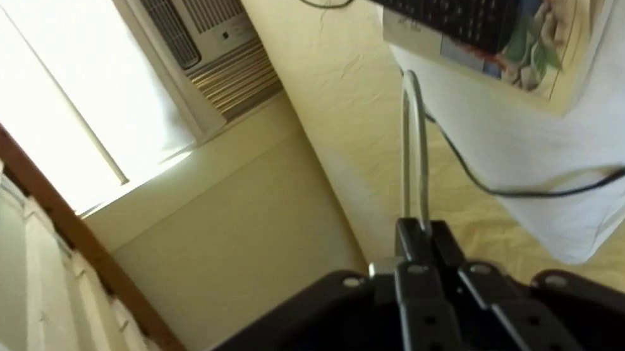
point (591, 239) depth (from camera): 54 cm
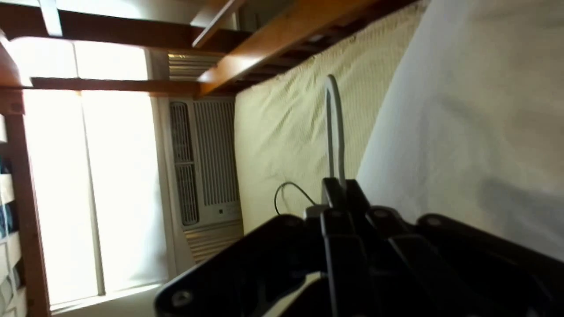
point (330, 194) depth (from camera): 15 cm
